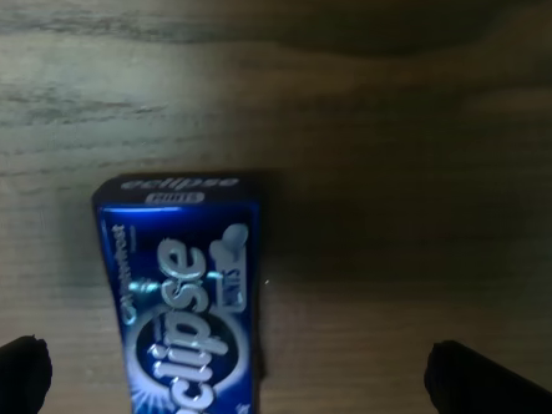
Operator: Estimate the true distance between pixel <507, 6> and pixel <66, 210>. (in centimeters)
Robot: about 12.3 cm
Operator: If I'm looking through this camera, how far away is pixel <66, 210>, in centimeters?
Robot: about 10.7 cm
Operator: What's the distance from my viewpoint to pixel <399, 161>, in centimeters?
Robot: about 11.4 cm
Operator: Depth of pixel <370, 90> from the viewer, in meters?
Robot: about 0.107 m
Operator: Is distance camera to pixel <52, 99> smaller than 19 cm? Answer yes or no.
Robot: yes
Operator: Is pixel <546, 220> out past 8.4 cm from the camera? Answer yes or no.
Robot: yes
